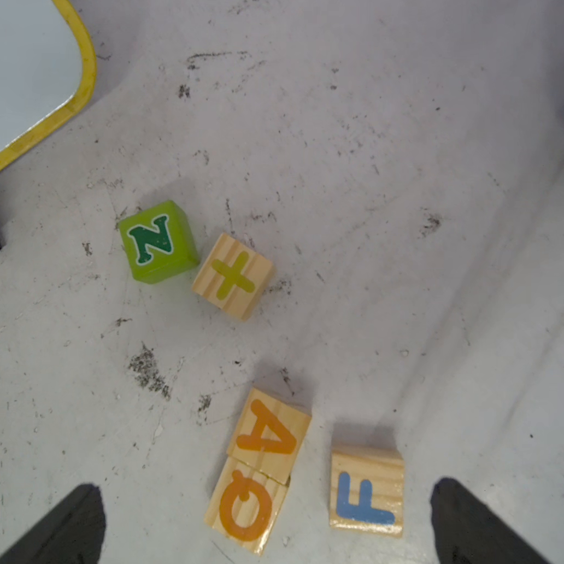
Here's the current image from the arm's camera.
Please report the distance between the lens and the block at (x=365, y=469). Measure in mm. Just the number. 156
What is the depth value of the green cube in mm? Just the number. 175
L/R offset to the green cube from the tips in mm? 51 to the left
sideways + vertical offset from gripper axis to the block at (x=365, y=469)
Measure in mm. 43 to the right / 45 down
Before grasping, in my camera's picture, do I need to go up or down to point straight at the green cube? up
